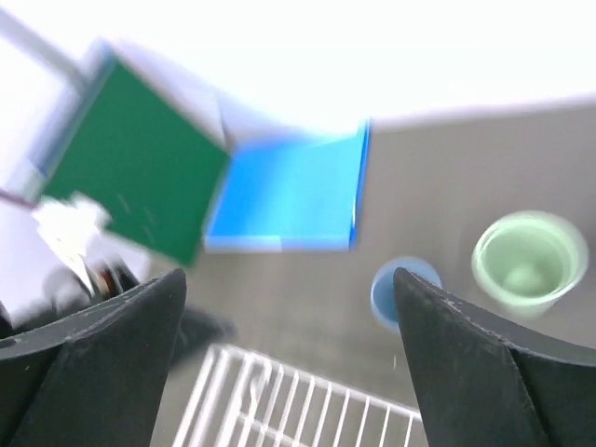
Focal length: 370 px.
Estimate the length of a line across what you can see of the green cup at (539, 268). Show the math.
Actual size ≈ 9.1 cm
Endpoints: (494, 223), (565, 294)
Size in pixels = sqrt((565 - 494)^2 + (294 - 223)^2) = 100 px
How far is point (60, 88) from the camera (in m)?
0.725
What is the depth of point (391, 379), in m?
0.482
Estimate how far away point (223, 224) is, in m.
0.755
